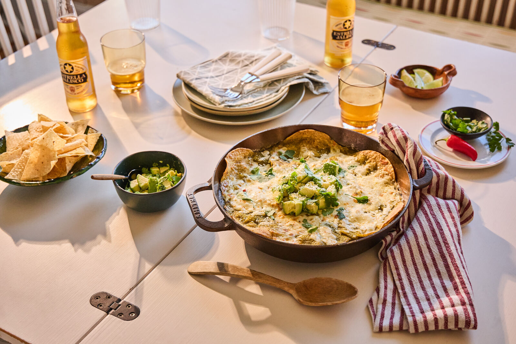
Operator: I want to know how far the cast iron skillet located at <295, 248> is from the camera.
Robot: 96.8 cm
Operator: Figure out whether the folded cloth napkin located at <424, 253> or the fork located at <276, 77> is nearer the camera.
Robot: the folded cloth napkin
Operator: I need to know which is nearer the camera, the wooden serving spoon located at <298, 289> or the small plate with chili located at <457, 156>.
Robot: the wooden serving spoon
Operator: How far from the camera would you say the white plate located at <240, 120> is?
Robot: 134.7 cm
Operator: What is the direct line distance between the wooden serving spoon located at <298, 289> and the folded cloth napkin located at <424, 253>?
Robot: 19.8 cm
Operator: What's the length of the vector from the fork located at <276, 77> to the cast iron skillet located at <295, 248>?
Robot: 53.4 cm
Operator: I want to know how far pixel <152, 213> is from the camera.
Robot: 113.9 cm
